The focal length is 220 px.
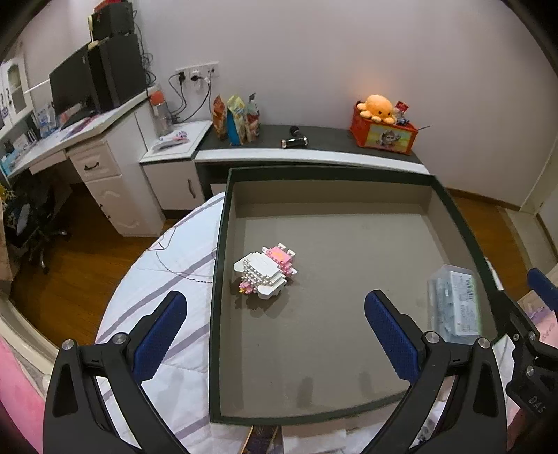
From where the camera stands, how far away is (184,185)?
3.284 ft

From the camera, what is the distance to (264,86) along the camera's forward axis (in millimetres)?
942

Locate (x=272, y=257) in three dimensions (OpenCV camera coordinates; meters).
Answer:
(-0.002, 0.025, 0.194)

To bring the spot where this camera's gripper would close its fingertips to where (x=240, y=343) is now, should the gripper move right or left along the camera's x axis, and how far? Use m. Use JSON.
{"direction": "left", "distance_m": 0.028}

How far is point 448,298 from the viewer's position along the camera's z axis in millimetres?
154

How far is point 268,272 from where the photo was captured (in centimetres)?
17.7

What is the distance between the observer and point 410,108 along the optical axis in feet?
3.078

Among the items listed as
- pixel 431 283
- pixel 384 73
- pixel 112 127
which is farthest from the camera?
pixel 384 73

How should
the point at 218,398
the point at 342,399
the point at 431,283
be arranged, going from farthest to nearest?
the point at 431,283 → the point at 342,399 → the point at 218,398

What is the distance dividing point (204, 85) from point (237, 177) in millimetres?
1042

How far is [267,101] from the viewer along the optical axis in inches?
39.76

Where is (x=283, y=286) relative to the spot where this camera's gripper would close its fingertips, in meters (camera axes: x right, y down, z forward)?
(0.009, 0.015, 0.056)

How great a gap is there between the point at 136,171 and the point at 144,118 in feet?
0.932

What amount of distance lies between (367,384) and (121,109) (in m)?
1.119

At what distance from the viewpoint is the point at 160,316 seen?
3.17 inches

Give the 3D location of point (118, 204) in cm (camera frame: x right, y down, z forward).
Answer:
(-79.5, -13.2, 88.9)

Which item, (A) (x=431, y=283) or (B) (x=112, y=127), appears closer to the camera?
(A) (x=431, y=283)

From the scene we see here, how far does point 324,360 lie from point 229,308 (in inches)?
3.72

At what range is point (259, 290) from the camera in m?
0.170

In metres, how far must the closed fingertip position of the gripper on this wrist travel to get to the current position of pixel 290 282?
0.075

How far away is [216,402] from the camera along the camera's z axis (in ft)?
0.318

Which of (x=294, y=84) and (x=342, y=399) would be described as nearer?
(x=342, y=399)

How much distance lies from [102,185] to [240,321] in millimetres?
1043

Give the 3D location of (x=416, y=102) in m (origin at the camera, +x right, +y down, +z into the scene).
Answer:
(0.845, -0.755, 0.899)

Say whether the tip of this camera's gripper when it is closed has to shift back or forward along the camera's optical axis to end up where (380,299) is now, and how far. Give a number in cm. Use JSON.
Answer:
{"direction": "back", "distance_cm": 3.8}

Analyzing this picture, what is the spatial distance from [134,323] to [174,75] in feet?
3.993

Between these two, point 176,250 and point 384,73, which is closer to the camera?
point 176,250
